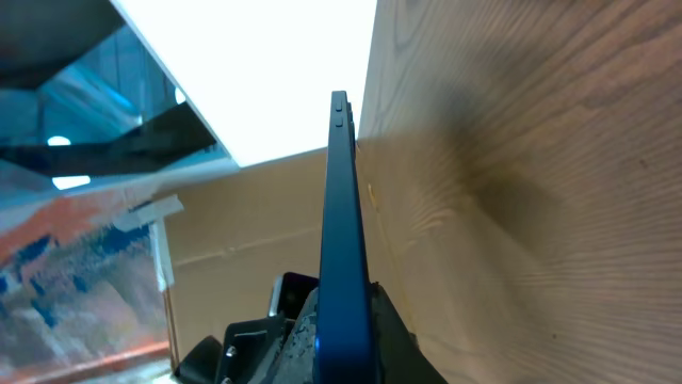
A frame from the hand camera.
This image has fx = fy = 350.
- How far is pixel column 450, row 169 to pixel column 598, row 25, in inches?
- Estimated: 9.5 inches.
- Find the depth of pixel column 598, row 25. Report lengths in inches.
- 7.4 inches, roughly.
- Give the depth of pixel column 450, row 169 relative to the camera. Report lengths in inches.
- 16.5 inches.
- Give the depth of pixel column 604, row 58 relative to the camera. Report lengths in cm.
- It's about 18.8 centimeters away.
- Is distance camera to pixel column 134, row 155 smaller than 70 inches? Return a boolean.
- True
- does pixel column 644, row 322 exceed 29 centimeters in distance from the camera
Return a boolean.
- False
